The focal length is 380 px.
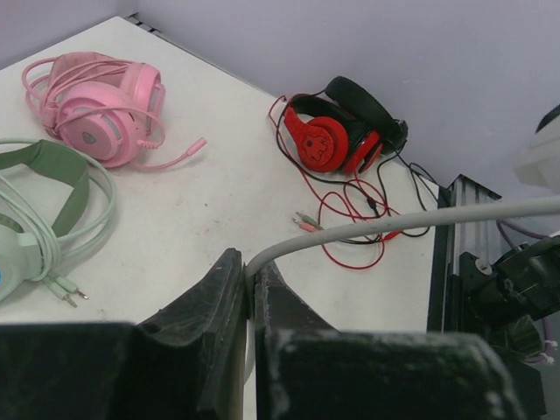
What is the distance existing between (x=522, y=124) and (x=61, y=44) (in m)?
0.797

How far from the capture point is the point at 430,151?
2.500 ft

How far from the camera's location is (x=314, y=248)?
1.726ft

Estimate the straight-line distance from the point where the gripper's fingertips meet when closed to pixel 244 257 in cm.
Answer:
33.4

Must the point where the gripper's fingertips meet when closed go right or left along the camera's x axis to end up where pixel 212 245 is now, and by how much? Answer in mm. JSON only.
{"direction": "left", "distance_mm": 74}

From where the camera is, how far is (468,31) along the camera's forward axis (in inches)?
24.18

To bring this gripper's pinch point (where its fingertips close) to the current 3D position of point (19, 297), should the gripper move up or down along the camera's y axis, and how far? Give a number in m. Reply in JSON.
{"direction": "down", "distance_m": 0.067}

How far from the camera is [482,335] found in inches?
20.71

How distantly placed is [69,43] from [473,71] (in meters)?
0.679

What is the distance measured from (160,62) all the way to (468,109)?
558 millimetres

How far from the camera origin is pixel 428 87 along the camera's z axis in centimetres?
68.7

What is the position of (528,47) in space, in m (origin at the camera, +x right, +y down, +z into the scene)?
(0.386, -0.251, 0.602)

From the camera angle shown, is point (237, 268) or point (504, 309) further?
point (504, 309)

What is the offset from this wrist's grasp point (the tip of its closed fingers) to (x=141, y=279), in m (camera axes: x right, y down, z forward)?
(-0.142, 0.058, 0.263)

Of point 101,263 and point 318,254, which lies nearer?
point 101,263

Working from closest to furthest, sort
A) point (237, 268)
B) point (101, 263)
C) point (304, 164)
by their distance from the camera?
point (237, 268) → point (101, 263) → point (304, 164)

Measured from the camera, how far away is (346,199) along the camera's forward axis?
0.612 metres

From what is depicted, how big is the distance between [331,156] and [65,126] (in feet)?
1.183

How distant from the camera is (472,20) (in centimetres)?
60.4

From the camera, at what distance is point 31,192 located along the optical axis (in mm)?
427

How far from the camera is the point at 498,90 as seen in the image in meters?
0.654

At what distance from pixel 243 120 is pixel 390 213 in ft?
0.956

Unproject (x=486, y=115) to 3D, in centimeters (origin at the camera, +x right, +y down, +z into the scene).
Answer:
(36.7, -16.7, 68.6)

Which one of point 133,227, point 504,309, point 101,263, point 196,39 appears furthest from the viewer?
point 196,39

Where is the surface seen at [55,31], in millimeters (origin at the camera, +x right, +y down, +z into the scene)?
(-366, -291, 598)

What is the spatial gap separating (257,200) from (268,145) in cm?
12.7

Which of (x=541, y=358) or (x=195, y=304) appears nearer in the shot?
(x=195, y=304)
